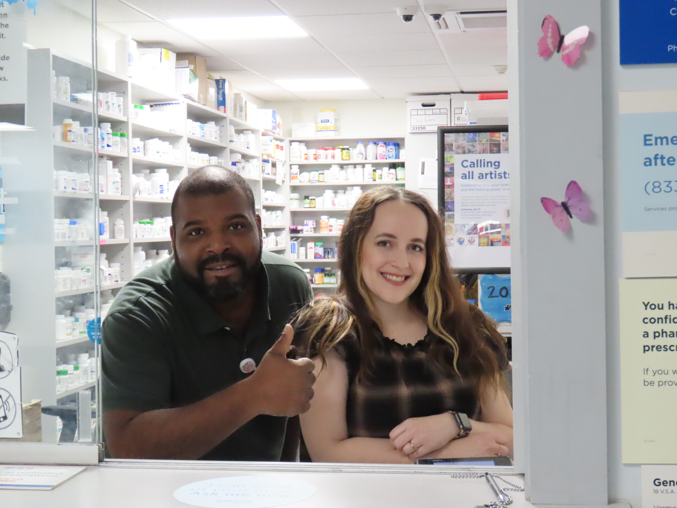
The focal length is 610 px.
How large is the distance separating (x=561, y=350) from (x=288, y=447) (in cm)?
156

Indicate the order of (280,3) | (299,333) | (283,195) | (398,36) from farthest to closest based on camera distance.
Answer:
(283,195) → (398,36) → (280,3) → (299,333)

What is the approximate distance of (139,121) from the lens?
15.1 feet

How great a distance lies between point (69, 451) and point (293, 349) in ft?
2.92

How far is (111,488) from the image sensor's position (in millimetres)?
688

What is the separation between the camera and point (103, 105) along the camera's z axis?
415 cm

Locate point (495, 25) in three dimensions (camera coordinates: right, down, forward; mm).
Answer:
(1252, -1827, 4895)

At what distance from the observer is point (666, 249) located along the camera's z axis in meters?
0.64

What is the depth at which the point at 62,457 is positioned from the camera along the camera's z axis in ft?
2.51

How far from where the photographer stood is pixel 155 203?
17.5ft

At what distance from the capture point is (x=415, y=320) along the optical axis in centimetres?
173

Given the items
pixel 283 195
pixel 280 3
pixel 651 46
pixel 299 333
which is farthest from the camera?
pixel 283 195

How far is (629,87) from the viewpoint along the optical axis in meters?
0.64

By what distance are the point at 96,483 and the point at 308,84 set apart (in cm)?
700

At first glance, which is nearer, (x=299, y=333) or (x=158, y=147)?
(x=299, y=333)

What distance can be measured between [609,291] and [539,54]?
0.26 meters

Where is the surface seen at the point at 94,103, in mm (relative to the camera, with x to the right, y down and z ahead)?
(-305, -188, 767)

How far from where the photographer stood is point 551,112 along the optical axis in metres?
0.64

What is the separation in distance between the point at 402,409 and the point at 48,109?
110cm

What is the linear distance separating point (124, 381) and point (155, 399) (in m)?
0.10

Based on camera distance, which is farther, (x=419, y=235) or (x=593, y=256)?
(x=419, y=235)

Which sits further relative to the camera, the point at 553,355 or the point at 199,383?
the point at 199,383

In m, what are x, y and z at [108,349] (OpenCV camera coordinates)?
(-0.63, 0.26, 1.68)
